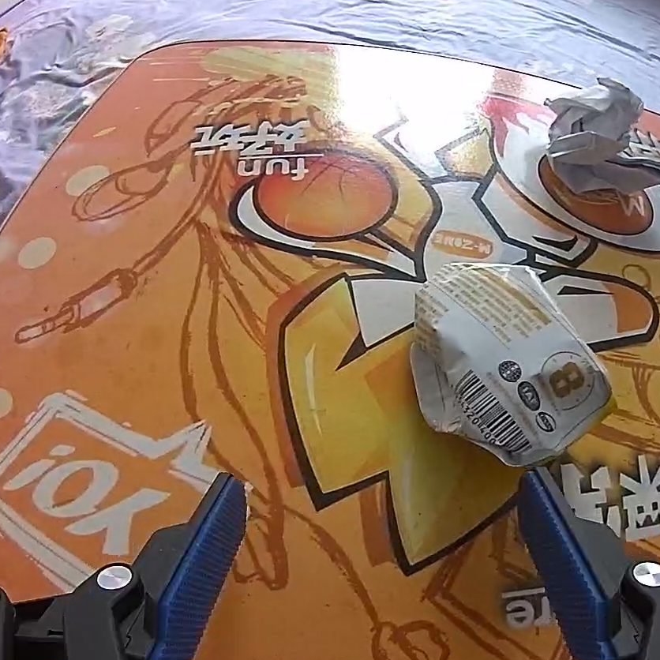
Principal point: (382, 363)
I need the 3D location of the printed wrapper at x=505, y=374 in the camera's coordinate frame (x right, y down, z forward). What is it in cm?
3.2, 0.5, 12.4

